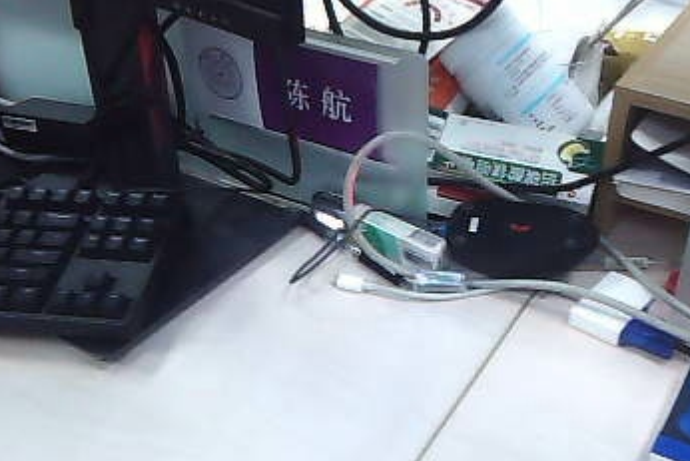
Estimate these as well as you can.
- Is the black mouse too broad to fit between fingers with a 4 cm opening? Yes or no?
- yes
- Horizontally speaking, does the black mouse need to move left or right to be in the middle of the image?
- left
